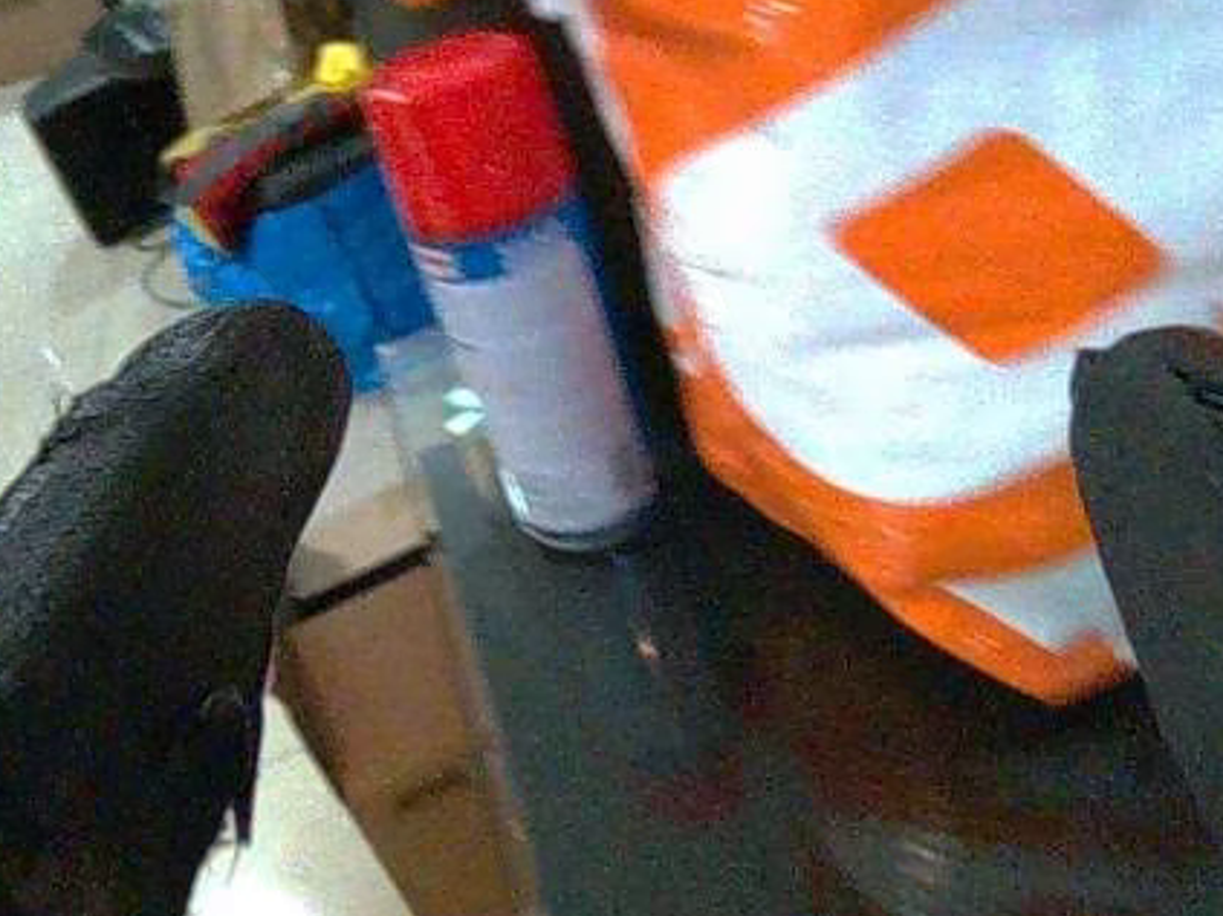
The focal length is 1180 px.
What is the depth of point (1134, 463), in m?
0.09
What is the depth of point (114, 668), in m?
0.07
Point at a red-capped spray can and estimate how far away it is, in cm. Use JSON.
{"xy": [521, 307], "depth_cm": 39.0}
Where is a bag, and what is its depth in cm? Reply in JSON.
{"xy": [1042, 117], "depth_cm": 25.2}
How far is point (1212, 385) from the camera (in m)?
0.08
